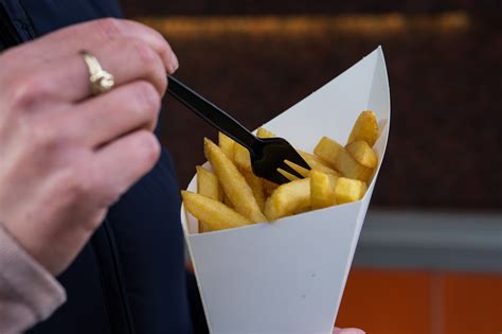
- Is the distance from the camera to the spot at pixel [36, 165] smaller than the distance from the camera to the black plastic fork?
= Yes
- Which one is more distant from the lens: the fork handle or the gold ring?
= fork handle
- Please tell me the depth of the spot at pixel [247, 157] as seen from the camera. In centimeters, please.
= 68.3
